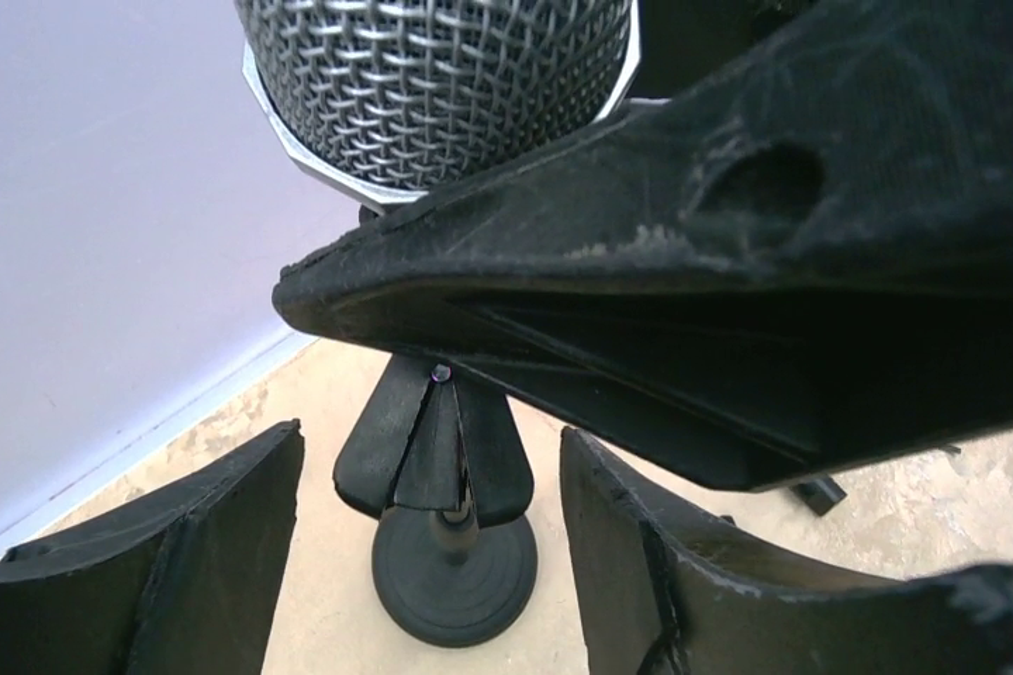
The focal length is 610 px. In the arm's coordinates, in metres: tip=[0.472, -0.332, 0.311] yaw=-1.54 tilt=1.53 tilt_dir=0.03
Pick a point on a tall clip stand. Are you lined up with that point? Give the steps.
Tall clip stand: at (431, 467)
Spot straight below the gripper: below the picture
Error right in the picture ≈ 0.003 m
Error up in the picture ≈ -0.019 m (measured in the arm's xy plane; from this camera angle, the point appears above the landing spot)
Picture right, in the arm's axes = (cos(yaw), sin(yaw)) = (cos(-1.54), sin(-1.54)) = (0.031, -1.000)
Picture up, in the arm's axes = (-sin(yaw), cos(yaw)) = (1.000, 0.031)
Move = error right × picture right + error up × picture up = 0.003 × (0.031, -1.000) + (-0.019) × (1.000, 0.031) = (-0.019, -0.004) m
Goal = tip + move = (0.472, -0.332) + (-0.019, -0.004) = (0.453, -0.336) m
Length of the move = √((-0.019)² + (-0.004)²) = 0.019 m
Lined up (within 0.02 m)? 0.019 < 0.02, so yes
